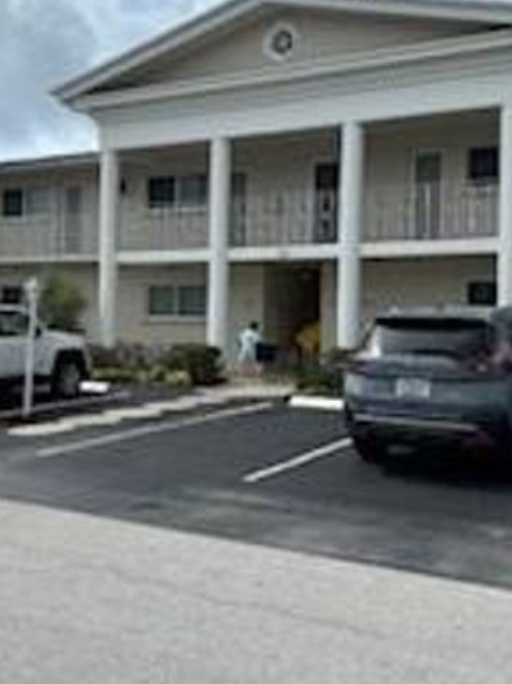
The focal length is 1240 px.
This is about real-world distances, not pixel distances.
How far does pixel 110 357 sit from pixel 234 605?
18.7 meters

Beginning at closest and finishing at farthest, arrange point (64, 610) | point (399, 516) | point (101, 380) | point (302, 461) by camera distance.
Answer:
point (64, 610) < point (399, 516) < point (302, 461) < point (101, 380)

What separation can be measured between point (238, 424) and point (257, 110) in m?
10.3

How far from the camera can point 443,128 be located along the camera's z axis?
2577cm

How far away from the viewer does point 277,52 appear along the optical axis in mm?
26160

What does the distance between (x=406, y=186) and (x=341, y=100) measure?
243 cm

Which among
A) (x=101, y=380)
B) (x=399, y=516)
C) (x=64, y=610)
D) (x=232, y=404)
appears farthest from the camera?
(x=101, y=380)

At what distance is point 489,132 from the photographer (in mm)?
25384

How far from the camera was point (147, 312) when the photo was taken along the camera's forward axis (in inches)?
1206

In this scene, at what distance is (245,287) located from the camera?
2917 centimetres

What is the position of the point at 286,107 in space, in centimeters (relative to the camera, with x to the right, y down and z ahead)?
(63, -490, 2575)

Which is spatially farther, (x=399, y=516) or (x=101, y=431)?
(x=101, y=431)

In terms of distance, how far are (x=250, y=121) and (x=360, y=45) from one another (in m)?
2.85

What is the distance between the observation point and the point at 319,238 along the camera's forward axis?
26.6m

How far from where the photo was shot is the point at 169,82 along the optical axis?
27.5 meters

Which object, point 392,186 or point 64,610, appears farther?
point 392,186

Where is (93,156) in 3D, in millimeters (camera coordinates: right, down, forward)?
(-3959, -4497, 29912)

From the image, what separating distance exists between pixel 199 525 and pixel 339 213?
15.4 metres

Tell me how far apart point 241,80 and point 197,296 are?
235 inches

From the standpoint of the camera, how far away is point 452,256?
25.1 m

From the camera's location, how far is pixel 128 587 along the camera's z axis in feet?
27.2

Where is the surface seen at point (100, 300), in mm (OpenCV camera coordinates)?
(-3658, -977, 28957)

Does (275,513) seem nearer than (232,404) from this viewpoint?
Yes
